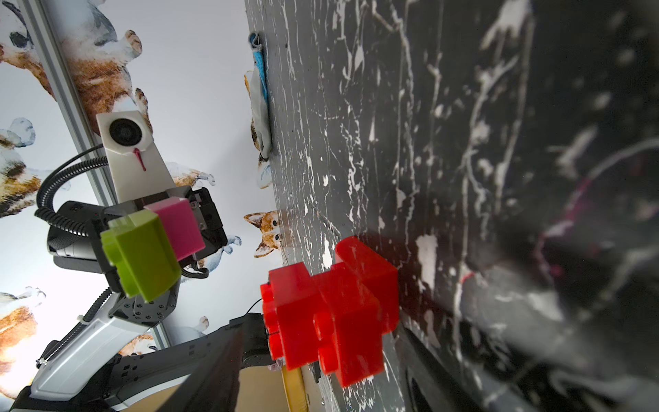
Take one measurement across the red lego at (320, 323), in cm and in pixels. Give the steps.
Real size ≈ 6.3 cm
Edge pixels: (269, 345), (397, 290)
Size in pixels = √((397 − 269)² + (345 − 290)²) = 139 px
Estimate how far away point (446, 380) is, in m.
0.068
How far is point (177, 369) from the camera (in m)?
0.372
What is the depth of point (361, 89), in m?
0.111
